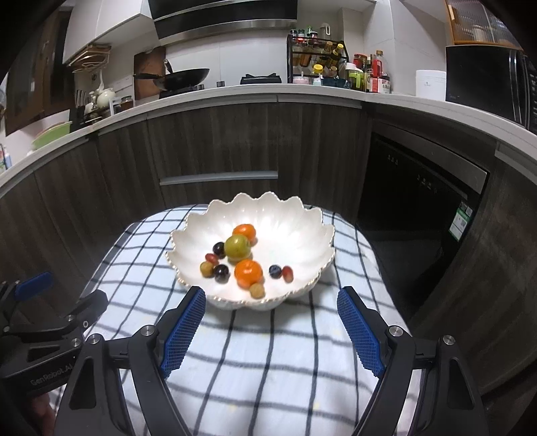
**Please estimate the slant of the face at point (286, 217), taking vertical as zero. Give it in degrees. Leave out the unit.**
41

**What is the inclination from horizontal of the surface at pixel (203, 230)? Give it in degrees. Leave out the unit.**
51

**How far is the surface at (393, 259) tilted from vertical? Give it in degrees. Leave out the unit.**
1

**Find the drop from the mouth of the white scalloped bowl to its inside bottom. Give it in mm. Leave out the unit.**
63

